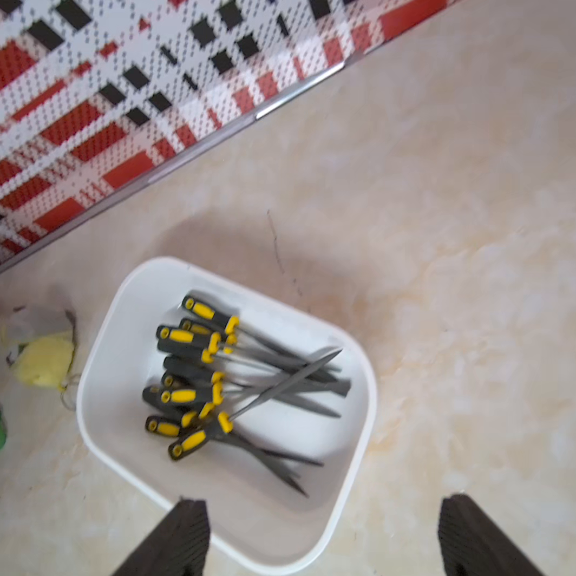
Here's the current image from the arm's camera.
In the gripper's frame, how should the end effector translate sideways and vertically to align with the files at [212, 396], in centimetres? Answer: left by 9.9 centimetres / down by 11.9 centimetres
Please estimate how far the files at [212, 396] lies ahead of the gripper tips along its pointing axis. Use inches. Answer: 8.1 inches
